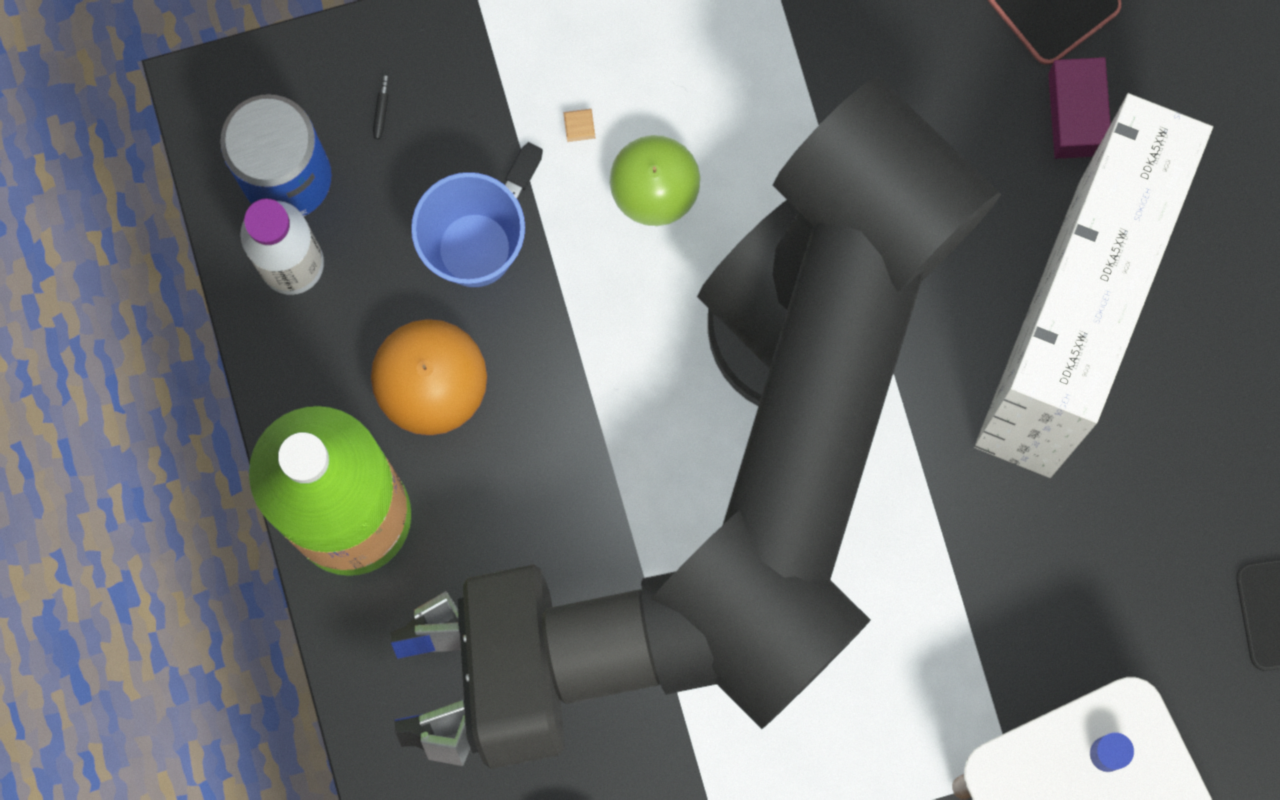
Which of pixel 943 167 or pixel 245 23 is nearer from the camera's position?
pixel 943 167

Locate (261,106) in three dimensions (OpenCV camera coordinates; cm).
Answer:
(-26.5, -20.6, 233.2)

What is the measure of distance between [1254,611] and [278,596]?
3.324 feet

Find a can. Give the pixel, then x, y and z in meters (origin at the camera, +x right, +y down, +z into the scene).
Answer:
[276, 153], at (-0.254, -0.172, 2.327)

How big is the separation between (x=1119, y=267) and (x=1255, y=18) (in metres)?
0.391

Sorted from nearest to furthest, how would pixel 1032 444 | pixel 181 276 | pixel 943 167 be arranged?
1. pixel 943 167
2. pixel 1032 444
3. pixel 181 276

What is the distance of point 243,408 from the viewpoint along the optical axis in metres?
2.423

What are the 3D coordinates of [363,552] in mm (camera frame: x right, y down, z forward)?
(-191, 105, 2296)

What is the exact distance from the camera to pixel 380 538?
2.292 meters

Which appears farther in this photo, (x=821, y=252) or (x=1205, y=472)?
(x=1205, y=472)

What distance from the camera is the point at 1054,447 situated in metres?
2.283

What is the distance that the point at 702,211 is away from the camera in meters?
2.441

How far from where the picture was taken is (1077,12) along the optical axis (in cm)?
245.3

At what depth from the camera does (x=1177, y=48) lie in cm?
245.6

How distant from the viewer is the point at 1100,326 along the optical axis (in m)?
2.148

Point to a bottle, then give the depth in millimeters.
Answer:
[330, 490], 2137 millimeters

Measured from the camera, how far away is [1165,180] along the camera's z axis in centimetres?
216.2

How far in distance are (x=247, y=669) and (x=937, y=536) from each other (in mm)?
863

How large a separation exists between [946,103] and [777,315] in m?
0.267
